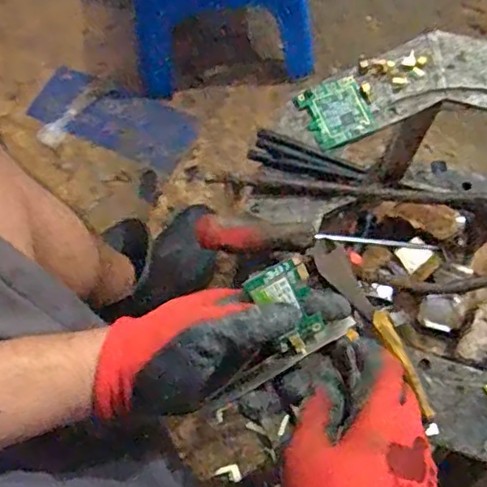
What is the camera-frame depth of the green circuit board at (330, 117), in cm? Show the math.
Opposite edges: (308, 128), (369, 101)
Real span parallel to the image plane: about 6.6 cm
Span in the image = sqrt((369 - 308)^2 + (128 - 101)^2) = 67 px
Focal length: about 600 px
Depth = focal length * real span / span in the image = 600 * 6.6 / 67 = 59.1 cm
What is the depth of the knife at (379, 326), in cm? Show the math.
Opposite edges: (318, 244), (434, 414)
Real span parallel to the image plane: about 17.3 cm
Span in the image = sqrt((434 - 318)^2 + (414 - 244)^2) = 206 px
Depth = focal length * real span / span in the image = 600 * 17.3 / 206 = 50.4 cm
